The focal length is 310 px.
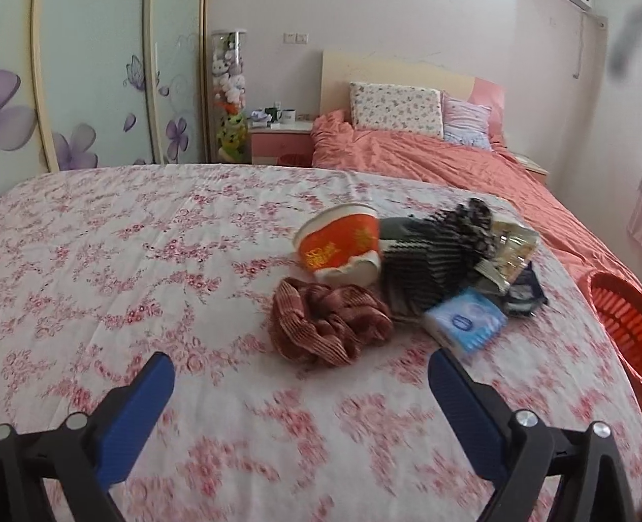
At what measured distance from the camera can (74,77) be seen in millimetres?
714

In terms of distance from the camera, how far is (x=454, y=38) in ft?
5.859

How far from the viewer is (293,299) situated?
23.7cm

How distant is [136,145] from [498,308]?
1605 mm

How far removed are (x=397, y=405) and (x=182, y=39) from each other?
216.0cm

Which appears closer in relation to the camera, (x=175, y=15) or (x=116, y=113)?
(x=116, y=113)

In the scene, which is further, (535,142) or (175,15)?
(535,142)

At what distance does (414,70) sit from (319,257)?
2243 millimetres

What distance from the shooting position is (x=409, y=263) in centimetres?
28.4

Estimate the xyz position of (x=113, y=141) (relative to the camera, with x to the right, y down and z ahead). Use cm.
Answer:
(-89.7, -53.5, 107.5)

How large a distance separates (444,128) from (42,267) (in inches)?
90.73

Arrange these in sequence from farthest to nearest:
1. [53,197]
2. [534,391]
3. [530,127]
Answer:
[530,127], [53,197], [534,391]

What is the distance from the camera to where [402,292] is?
0.920 feet

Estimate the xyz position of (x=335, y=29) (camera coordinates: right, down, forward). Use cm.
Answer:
(13.3, -165.7, 179.2)

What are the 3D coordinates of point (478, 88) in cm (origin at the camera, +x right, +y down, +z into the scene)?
(124.9, -135.6, 195.5)

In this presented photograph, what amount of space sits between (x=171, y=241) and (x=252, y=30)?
2.197m

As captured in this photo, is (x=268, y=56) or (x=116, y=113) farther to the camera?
(x=268, y=56)

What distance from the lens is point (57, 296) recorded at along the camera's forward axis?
0.779 ft

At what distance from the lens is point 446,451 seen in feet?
0.556

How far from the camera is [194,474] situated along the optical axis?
143 mm

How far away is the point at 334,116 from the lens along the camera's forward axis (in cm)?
189.8

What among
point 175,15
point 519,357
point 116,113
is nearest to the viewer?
point 519,357

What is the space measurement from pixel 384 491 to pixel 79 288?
12.88 inches
